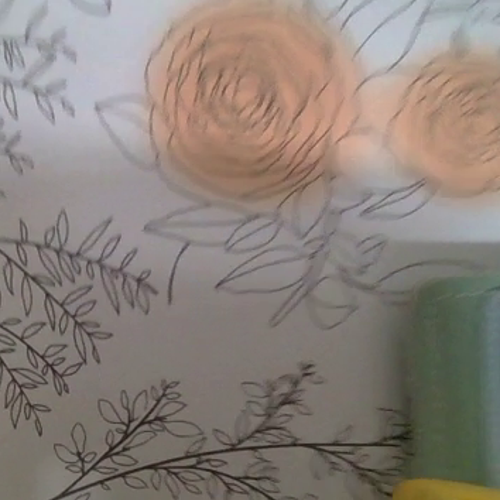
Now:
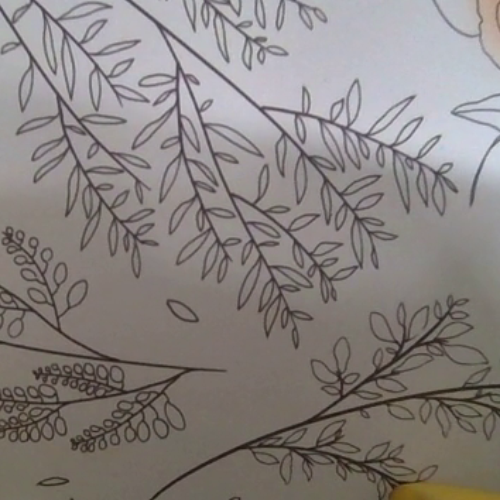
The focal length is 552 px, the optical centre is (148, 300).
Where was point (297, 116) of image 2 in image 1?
[18, 244]
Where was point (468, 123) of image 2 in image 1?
[158, 237]
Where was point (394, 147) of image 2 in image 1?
[100, 262]
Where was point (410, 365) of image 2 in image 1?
[137, 441]
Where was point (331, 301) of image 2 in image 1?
[64, 394]
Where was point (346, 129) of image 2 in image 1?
[59, 251]
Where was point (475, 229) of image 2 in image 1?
[175, 323]
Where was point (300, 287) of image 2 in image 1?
[37, 384]
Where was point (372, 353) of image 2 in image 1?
[104, 434]
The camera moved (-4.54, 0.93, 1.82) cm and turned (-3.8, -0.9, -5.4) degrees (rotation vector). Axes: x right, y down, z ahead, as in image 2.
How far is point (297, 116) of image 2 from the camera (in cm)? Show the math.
Match in image 1: (18, 244)
Lens distortion: small
Corrected for the turn = (18, 244) rotated by (3.8, 0.9, 5.4) degrees = (33, 195)
Shift in x = 33 - 297 = -264 px
Pixels from centre = 33 - 148 = -115 px
Depth = (focal length * move right - pixels from centre * move ahead) / shift = (552 * (-4.54) - (-115) * 1.82) / (-264) = (-2506.08 - (-209.3)) / (-264) = -2296.78 / (-264) = 8.7 cm
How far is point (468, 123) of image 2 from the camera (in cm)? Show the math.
Match in image 1: (158, 237)
Lens distortion: small
Corrected for the turn = (158, 237) rotated by (3.8, 0.9, 5.4) degrees = (174, 201)
Shift in x = 174 - 468 = -294 px
Pixels from centre = 174 - 148 = 26 px
Depth = (focal length * move right - pixels from centre * move ahead) / shift = (552 * (-4.54) - 26 * 1.82) / (-294) = (-2506.08 - 47.32) / (-294) = -2553.4 / (-294) = 8.7 cm
